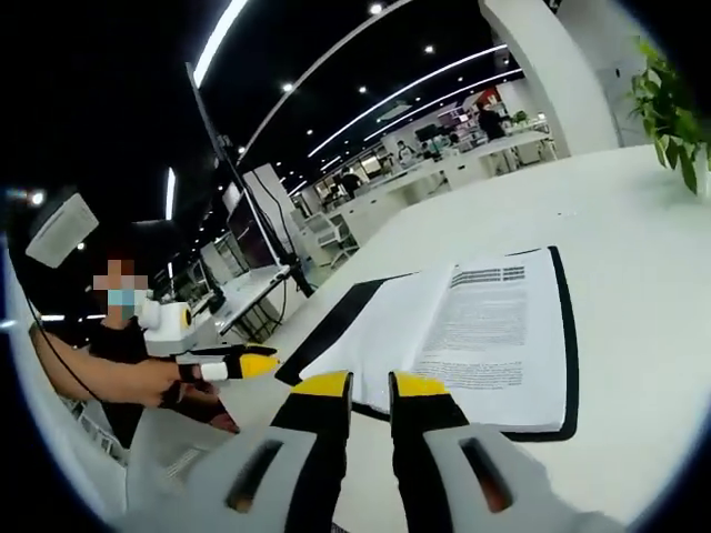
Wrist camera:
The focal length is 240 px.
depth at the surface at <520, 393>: 15.8 cm
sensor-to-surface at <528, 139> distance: 165.2 cm
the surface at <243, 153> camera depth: 336.1 cm
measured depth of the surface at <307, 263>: 415.1 cm
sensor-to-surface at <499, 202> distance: 60.7 cm
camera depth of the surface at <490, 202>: 64.8 cm
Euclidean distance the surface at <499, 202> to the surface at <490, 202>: 4.3 cm
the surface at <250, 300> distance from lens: 56.3 cm
